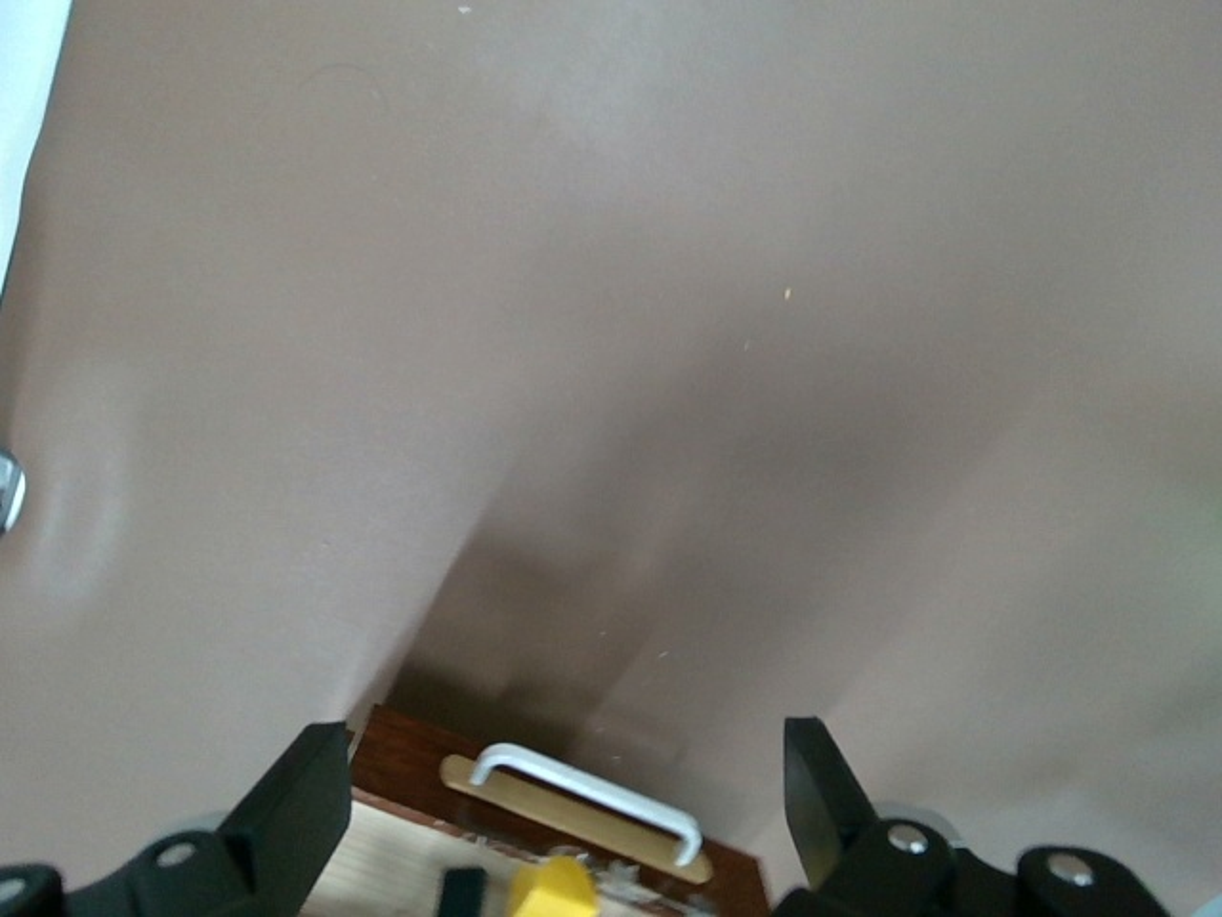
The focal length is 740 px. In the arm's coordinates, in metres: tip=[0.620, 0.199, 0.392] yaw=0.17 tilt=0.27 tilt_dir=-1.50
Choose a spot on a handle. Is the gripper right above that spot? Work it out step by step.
Handle: at (590, 782)
Spot straight below the gripper: (609, 337)
Error right in the image ≈ -0.012 m
Error up in the image ≈ -0.277 m
Image right, in the arm's axes = (cos(yaw), sin(yaw)) = (cos(0.17), sin(0.17)) = (0.986, 0.169)
Image up, in the arm's axes = (-sin(yaw), cos(yaw)) = (-0.169, 0.986)
Move = error right × image right + error up × image up = -0.012 × (0.986, 0.169) + (-0.277) × (-0.169, 0.986) = (0.035, -0.275) m
Target = tip + move = (0.620, 0.199) + (0.035, -0.275) = (0.655, -0.076) m
Length of the move = √(0.035² + (-0.275)²) = 0.277 m
Lined up (within 0.02 m)? 0.277 ≥ 0.02, so no
